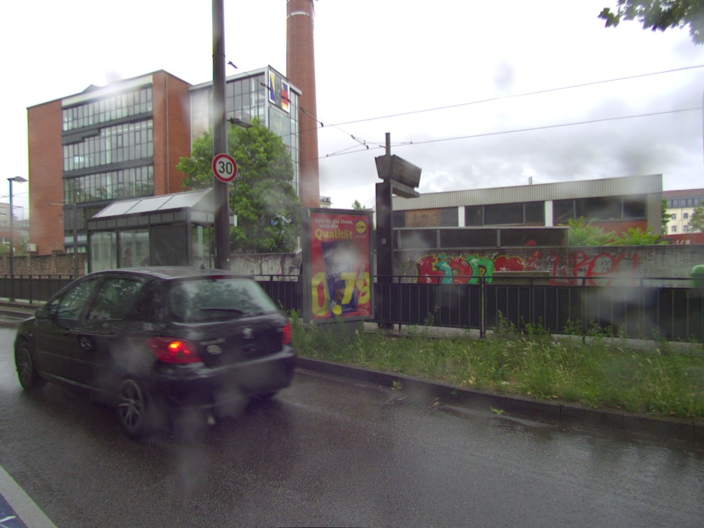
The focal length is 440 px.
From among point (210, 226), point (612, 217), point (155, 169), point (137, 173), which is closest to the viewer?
point (210, 226)

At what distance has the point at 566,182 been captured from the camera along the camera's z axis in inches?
853

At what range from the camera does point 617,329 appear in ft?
17.6

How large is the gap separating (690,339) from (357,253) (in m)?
4.49

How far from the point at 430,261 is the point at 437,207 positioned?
7.27 m

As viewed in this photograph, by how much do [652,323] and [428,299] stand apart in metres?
3.14

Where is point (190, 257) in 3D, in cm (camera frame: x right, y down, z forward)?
(-387, -16, 1024)

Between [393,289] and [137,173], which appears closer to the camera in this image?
[393,289]

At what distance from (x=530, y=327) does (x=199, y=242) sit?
7696mm

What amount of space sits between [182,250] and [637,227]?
65.0ft

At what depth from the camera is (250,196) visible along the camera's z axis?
3100 cm

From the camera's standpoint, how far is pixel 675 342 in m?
5.23

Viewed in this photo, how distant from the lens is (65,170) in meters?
41.7

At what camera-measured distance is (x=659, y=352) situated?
610 centimetres

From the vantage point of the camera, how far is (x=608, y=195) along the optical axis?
69.0 ft

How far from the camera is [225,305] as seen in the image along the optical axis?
352 cm

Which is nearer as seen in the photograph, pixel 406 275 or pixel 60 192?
pixel 406 275

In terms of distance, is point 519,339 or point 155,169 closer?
point 519,339

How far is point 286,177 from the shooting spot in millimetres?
33183

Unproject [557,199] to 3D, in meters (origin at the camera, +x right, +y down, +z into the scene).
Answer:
(9.78, -2.97, 21.85)

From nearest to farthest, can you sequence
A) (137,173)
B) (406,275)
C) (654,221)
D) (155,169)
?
1. (406,275)
2. (654,221)
3. (155,169)
4. (137,173)

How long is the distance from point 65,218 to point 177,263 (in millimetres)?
39437

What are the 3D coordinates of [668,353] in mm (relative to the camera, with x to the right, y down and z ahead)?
(4116, 1142, 6078)
